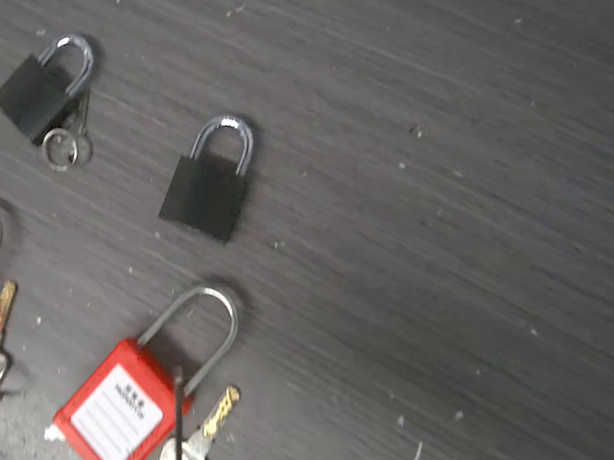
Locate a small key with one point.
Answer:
(177, 409)

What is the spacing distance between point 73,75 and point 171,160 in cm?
6.7

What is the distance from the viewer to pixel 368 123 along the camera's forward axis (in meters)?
0.209

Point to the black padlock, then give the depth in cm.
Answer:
[205,193], 18.9 cm

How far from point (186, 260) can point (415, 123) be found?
0.369 feet

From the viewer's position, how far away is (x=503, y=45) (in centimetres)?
21.9

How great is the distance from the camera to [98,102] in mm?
199

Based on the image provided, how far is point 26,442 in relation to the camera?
16.9 cm

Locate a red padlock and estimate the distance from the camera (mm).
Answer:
(118, 416), 158 mm

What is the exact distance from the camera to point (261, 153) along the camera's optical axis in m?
0.203

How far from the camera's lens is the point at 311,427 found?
185 millimetres

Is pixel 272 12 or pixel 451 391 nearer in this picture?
pixel 451 391

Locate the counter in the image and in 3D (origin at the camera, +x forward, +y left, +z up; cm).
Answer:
(531, 146), at (21.3, -8.5, 3.0)

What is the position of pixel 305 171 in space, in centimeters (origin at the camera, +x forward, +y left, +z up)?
(20.3, 0.3, 2.4)

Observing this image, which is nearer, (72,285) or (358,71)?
(72,285)

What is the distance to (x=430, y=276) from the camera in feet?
0.657

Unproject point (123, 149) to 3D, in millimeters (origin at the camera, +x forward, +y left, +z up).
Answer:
(197, 87, 37)

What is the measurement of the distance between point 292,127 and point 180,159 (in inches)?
2.04

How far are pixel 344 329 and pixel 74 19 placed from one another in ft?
0.627

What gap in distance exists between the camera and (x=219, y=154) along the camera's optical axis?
0.201m
